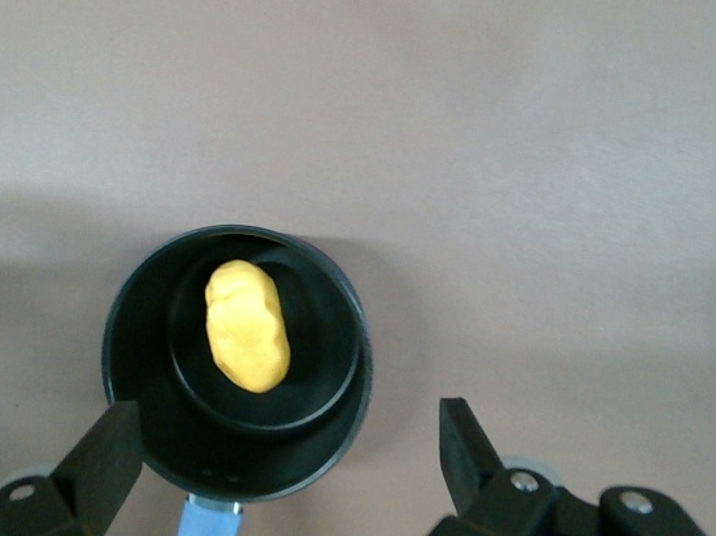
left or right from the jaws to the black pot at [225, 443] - Left
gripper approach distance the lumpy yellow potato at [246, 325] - 171 mm
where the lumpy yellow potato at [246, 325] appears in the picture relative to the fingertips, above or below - Above
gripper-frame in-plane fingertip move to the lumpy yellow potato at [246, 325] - Left: 39 mm, down: 28 mm
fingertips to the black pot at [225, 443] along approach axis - 188 mm
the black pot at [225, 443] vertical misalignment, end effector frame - Down: 122 mm
